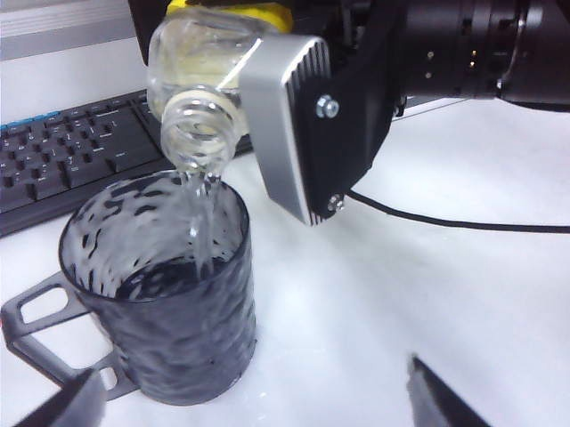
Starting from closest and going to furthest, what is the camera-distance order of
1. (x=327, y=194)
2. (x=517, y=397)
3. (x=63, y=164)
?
1. (x=327, y=194)
2. (x=517, y=397)
3. (x=63, y=164)

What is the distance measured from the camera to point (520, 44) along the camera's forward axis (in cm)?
15.5

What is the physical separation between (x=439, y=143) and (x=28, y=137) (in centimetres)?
36.7

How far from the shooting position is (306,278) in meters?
0.268

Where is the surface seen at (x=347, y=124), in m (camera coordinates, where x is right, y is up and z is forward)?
(0.018, 0.029, 0.132)

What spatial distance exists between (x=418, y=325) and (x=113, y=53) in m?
0.360

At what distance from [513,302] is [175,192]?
215 mm

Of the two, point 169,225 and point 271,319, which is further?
point 271,319

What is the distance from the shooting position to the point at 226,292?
16.4 centimetres

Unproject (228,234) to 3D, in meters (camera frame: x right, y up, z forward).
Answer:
(-0.033, -0.010, 0.208)

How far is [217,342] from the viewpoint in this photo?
182 millimetres

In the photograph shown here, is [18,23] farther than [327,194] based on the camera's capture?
Yes

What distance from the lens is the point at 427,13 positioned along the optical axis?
153 mm

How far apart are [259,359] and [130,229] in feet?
0.329

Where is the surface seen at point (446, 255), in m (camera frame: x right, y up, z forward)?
(0.108, -0.029, 0.283)

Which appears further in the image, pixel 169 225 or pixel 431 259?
pixel 431 259

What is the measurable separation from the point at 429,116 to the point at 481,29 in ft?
0.892

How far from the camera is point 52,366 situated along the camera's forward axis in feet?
0.566

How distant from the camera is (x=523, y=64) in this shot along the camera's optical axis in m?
0.159

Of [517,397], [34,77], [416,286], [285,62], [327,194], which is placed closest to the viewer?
[285,62]

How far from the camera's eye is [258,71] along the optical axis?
118mm

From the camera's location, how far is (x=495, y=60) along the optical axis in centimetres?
16.0

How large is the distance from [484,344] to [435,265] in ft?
0.195
